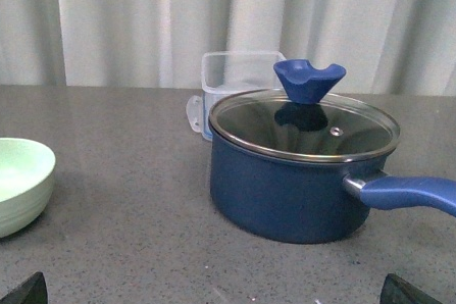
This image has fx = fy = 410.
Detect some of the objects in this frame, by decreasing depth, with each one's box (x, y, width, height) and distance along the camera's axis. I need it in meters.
1. clear plastic container: [187, 51, 98, 90]; 0.735 m
2. dark blue pot: [210, 129, 178, 115]; 0.341 m

